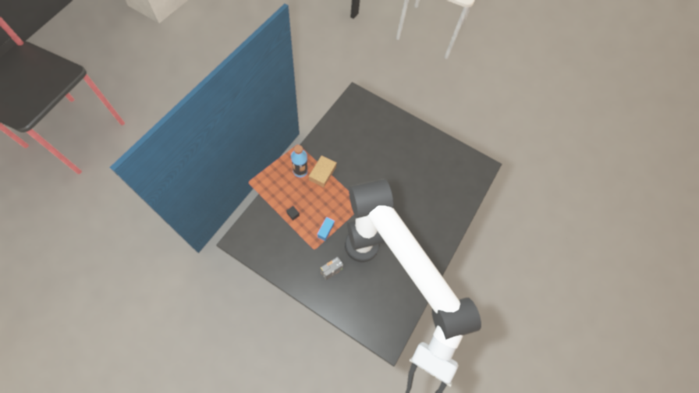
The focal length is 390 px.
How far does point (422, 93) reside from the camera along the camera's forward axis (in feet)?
8.658

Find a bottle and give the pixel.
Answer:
[299,161]

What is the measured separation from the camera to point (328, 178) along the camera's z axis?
1495 millimetres

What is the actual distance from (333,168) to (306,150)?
0.487 ft

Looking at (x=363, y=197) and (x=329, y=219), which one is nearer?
(x=363, y=197)

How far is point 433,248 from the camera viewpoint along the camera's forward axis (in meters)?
1.423

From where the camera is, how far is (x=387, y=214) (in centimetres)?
106.7

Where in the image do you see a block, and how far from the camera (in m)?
[325,228], 1.382 m

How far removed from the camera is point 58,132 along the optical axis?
2.324 metres

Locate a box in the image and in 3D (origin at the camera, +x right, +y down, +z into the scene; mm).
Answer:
[322, 171], at (-103, -94, 1479)

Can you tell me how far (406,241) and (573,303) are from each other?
1.560 meters

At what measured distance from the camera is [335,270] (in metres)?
1.304

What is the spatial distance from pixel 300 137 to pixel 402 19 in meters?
1.112

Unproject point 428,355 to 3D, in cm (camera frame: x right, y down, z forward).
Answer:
(22.3, 44.6, 108.5)

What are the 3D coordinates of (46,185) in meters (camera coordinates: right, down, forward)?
(-1.709, -0.059, 2.178)

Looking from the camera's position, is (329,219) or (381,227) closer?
(381,227)

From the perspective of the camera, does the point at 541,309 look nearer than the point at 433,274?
No

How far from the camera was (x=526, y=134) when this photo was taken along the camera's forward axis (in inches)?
100.60

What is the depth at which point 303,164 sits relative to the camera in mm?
1426

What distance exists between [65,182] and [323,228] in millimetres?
1732
